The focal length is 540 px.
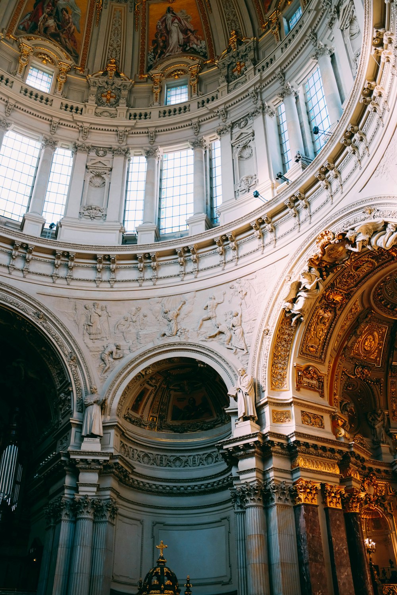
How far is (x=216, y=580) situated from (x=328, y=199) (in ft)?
45.1

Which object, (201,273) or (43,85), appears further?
(43,85)

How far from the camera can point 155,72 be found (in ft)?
96.2

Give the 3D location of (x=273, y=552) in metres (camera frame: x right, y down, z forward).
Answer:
(2.19, 7.46, 15.91)

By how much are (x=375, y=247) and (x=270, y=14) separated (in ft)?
53.3

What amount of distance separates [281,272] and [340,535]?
8.73m

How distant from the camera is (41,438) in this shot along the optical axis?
23.0 meters

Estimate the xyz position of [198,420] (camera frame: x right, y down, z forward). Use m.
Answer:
(0.01, 5.07, 22.36)

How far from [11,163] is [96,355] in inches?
403

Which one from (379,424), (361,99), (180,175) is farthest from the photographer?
(180,175)

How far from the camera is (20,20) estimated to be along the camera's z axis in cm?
2803

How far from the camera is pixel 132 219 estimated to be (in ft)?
82.9

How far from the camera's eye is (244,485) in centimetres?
1684

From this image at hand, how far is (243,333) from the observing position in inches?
779

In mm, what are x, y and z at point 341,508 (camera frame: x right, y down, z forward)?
(4519, 6662, 17172)

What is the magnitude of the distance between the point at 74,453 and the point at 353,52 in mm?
17330

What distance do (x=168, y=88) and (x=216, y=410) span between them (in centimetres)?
1755

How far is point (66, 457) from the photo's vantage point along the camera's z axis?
1867 cm

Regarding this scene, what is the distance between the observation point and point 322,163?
714 inches

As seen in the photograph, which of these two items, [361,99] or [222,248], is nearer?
[361,99]

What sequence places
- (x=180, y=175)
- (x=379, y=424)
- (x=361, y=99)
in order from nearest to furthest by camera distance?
(x=361, y=99), (x=379, y=424), (x=180, y=175)

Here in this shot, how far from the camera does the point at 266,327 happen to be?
1902 cm
